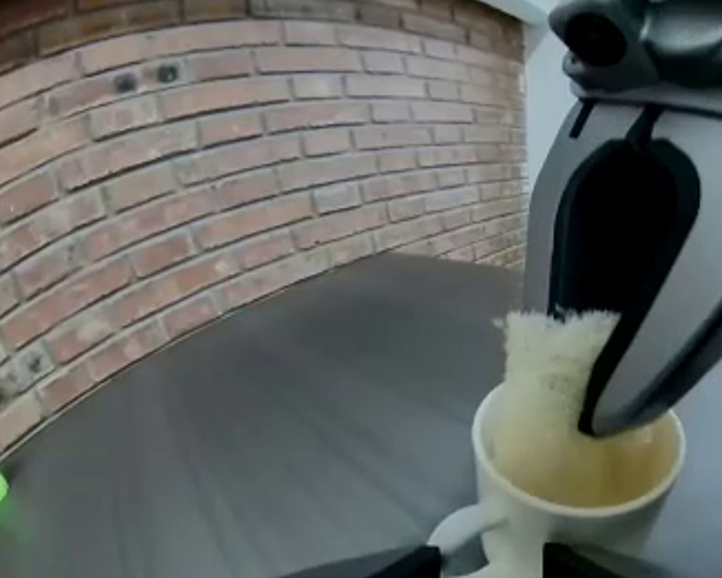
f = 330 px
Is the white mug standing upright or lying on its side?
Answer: The white mug is standing upright.
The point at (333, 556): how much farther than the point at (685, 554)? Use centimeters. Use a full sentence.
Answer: Along the optical axis, the point at (333, 556) is offset behind the point at (685, 554) by 8.8 centimeters.
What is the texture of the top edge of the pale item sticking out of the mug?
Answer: Frayed and fringed
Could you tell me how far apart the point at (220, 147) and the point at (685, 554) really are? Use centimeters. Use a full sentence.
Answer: The distance separating the point at (220, 147) and the point at (685, 554) is roughly 86.8 centimeters.
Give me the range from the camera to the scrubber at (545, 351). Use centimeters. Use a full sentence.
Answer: The camera sees the scrubber at (545, 351) at a depth of 9.5 centimeters.
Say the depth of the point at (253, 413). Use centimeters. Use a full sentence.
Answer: The distance between the lens and the point at (253, 413) is 35.4 centimeters.
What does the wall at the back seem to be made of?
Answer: Reddish bricks and mortar
